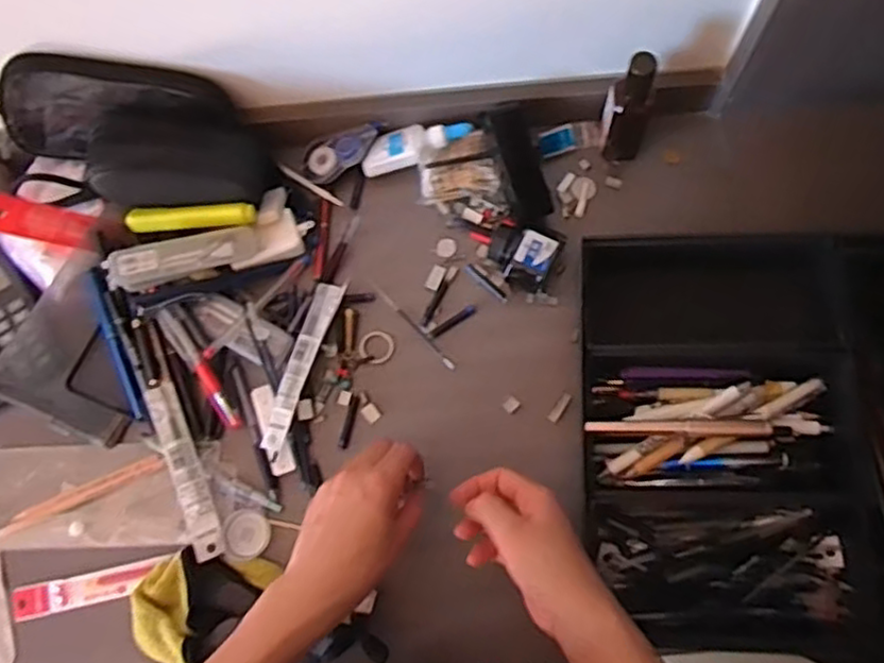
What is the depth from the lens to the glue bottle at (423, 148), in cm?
69.5
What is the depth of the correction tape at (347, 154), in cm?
69.2
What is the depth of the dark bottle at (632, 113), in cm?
65.0
